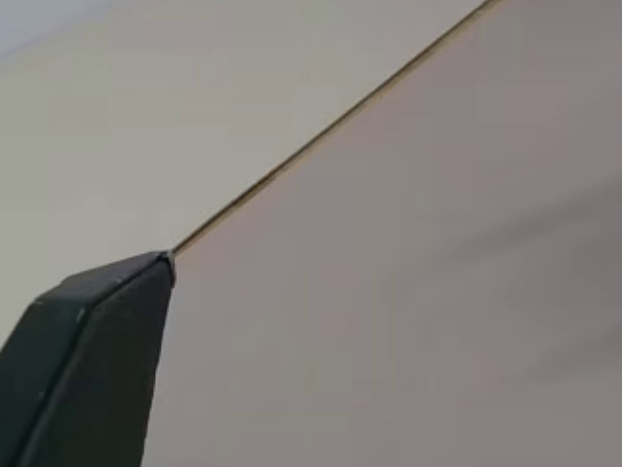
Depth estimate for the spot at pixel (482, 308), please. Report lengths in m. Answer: Looks like 0.325m.
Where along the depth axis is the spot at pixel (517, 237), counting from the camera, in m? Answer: Somewhere near 0.360m.
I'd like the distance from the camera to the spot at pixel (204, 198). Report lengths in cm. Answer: The camera is 44.3cm from the spot at pixel (204, 198).
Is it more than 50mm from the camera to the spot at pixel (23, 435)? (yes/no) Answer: Yes
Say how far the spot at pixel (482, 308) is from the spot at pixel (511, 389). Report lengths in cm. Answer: I'd say 4.8cm.
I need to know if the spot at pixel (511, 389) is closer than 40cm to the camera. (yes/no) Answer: Yes
